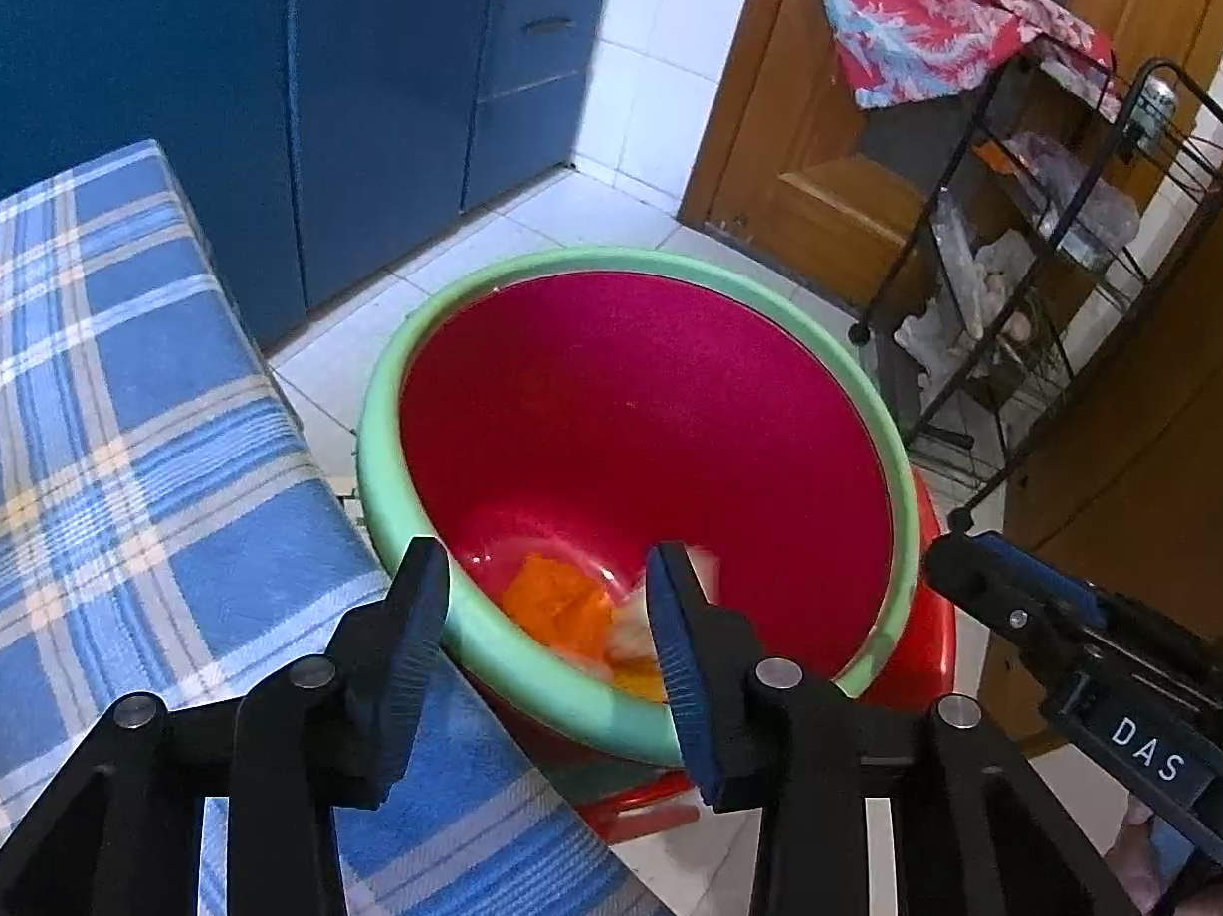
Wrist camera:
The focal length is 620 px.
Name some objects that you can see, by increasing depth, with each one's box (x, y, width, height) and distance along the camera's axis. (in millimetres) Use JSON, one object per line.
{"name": "red plastic stool", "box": [575, 472, 381, 372], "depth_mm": 238}
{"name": "orange crumpled item", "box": [500, 553, 166, 150], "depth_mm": 399}

